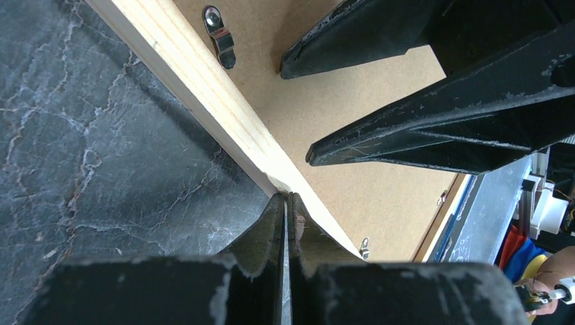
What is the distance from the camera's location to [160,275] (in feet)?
0.106

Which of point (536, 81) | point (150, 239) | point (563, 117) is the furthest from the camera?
point (150, 239)

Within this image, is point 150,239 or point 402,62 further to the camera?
point 402,62

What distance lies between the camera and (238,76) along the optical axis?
12.7 centimetres

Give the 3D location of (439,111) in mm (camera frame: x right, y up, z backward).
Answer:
(47, 16, -94)

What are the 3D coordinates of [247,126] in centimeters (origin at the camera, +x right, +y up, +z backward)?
(-1.6, 1.4, -12.1)

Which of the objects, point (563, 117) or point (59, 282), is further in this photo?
point (563, 117)

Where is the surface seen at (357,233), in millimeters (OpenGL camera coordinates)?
(52, -53, -228)

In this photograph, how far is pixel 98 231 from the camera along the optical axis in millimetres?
111

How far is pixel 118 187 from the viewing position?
4.42 inches

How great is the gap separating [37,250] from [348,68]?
0.522 feet

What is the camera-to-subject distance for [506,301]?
3.0 cm

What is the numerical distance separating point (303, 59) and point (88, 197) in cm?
9.6

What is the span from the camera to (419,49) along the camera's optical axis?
0.734 ft

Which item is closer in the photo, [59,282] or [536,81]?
[59,282]

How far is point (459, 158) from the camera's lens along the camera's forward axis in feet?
0.429

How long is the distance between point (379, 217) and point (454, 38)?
0.486ft

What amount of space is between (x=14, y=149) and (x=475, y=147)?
6.55 inches

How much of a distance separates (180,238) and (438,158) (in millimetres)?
116

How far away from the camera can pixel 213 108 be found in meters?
0.109

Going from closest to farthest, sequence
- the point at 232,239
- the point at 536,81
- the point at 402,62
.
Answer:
the point at 536,81 → the point at 232,239 → the point at 402,62

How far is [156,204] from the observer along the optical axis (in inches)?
4.89

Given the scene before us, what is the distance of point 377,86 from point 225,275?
0.186 meters
